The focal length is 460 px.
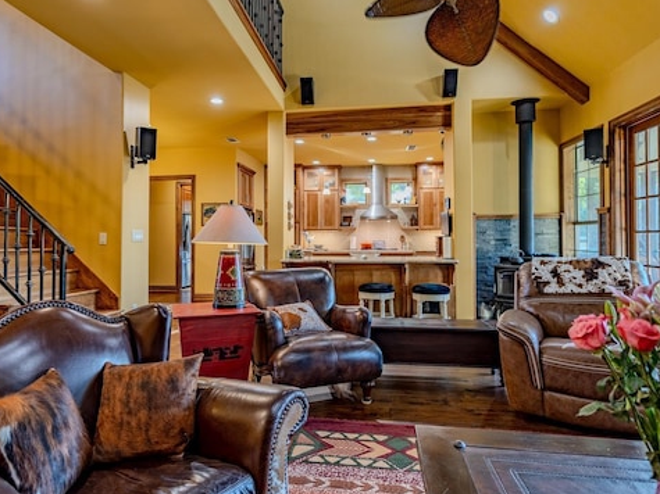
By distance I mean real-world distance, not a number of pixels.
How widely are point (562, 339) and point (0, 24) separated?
244 inches

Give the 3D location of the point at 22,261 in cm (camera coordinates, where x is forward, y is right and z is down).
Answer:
(442, -303, 14)

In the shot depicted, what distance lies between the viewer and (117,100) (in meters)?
4.42

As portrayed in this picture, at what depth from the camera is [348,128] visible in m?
6.10

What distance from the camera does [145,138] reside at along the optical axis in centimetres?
449

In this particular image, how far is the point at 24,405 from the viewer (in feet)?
4.36

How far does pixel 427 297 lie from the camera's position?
5058 mm

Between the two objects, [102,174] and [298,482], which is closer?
[298,482]

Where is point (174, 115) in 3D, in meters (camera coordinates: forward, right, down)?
(5.90, -2.05, -1.73)

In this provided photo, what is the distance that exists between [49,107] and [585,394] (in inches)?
210

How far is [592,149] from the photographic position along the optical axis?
5.08 meters

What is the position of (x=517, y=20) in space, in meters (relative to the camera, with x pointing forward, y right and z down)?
(5.15, 2.12, -2.57)

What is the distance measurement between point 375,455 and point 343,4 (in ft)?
17.3

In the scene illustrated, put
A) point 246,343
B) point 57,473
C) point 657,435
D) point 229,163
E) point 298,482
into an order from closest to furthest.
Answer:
point 657,435 < point 57,473 < point 298,482 < point 246,343 < point 229,163

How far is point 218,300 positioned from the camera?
122 inches

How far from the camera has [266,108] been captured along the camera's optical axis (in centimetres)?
583

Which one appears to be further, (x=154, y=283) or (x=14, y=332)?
(x=154, y=283)

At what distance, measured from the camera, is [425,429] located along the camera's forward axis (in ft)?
5.91

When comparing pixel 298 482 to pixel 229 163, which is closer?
pixel 298 482

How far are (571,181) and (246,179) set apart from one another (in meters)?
5.22

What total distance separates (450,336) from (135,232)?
10.6 ft

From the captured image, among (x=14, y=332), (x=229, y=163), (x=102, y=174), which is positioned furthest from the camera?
(x=229, y=163)

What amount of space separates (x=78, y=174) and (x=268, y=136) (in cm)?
237
